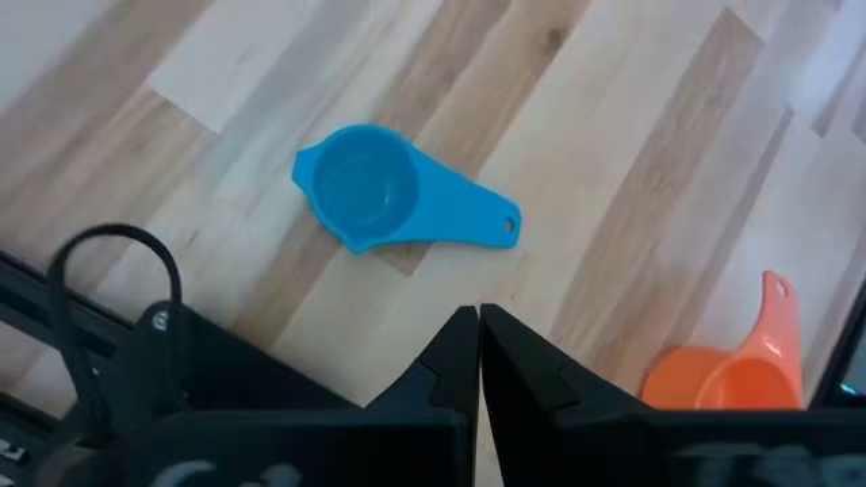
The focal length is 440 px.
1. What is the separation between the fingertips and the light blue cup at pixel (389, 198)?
6.0 in
